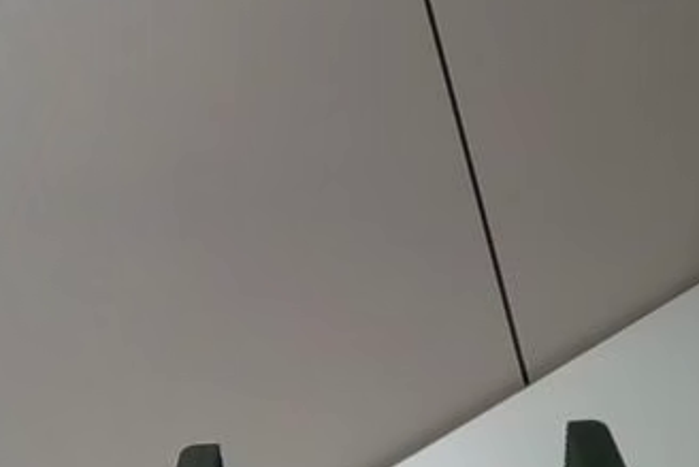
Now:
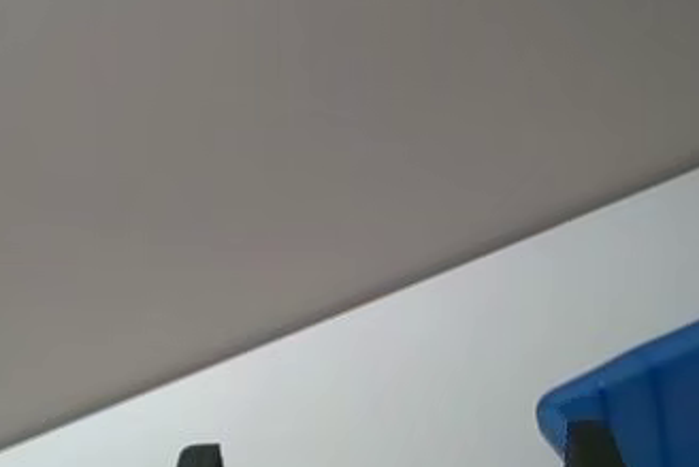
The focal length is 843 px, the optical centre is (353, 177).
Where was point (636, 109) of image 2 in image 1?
[427, 357]
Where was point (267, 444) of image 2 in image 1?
out of view
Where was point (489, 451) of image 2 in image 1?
out of view
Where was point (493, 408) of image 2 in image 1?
out of view
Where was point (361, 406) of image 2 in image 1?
out of view
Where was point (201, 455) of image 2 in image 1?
on the gripper
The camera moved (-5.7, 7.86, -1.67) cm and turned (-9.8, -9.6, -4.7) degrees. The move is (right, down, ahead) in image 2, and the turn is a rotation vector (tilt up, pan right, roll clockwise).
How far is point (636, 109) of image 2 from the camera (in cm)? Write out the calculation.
Same point in image 1: (427, 357)
Lens distortion: small
Without the rotation = (427, 357) rotated by (9.8, 9.6, 4.7) degrees = (560, 224)
Parallax in y = 224 - 109 = 115 px
Pixels from centre = 224 - 177 = 47 px
Depth = (focal length * move down - pixels from centre * move ahead) / parallax = (843 * 7.86 - 47 * (-1.67)) / 115 = (6625.98 - (-78.49)) / 115 = 6704.47 / 115 = 58.3 cm
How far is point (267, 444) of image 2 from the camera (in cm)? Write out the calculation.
Same point in image 1: out of view, so can't triangulate
Estimated depth: about 46.3 cm
